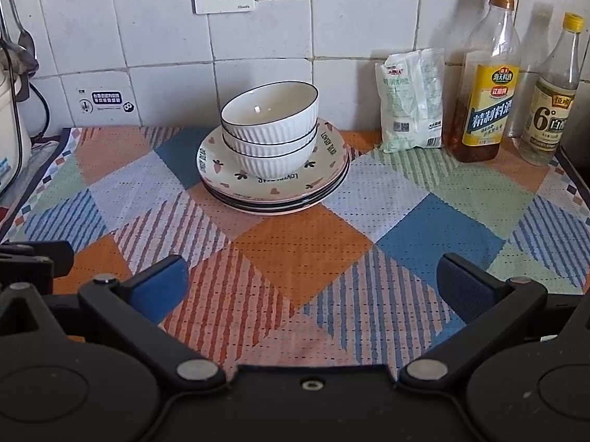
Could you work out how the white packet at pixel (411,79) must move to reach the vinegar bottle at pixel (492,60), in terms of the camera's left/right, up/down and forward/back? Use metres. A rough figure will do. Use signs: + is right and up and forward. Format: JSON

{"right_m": 0.10, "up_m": 0.02, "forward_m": -0.07}

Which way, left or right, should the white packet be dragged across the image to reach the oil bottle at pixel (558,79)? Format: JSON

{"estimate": "right"}

